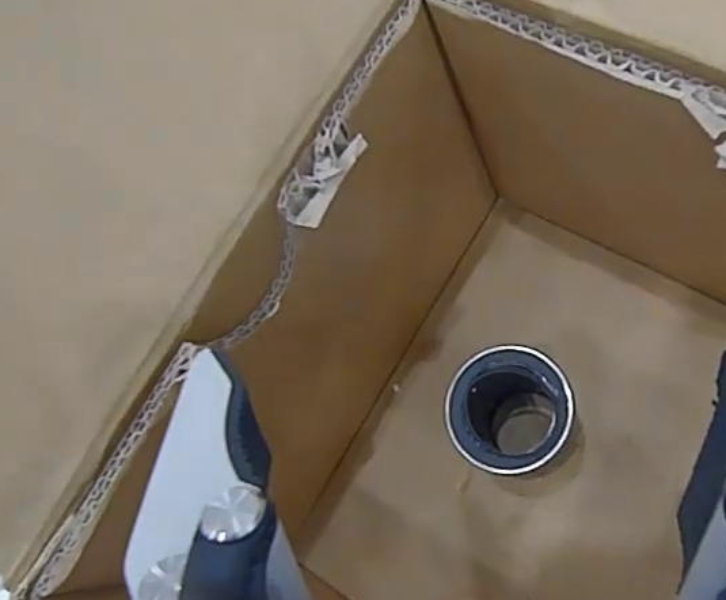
Let me know the depth of the surface at (x=177, y=19). [inches] Roughly is fine.
Looks like 8 inches.
Nearer to camera: the surface at (x=451, y=364), or the surface at (x=319, y=50)?
It's the surface at (x=319, y=50).
The surface at (x=274, y=444) is how far from the camera? [inches] Roughly is fine.
About 11 inches from the camera.
So how far away from us is the surface at (x=529, y=141) in this picture? [inches] Roughly is fine.
I'd estimate 10 inches.
Camera-wise, the surface at (x=601, y=458) or the surface at (x=116, y=307), which is closer?
Looks like the surface at (x=116, y=307).
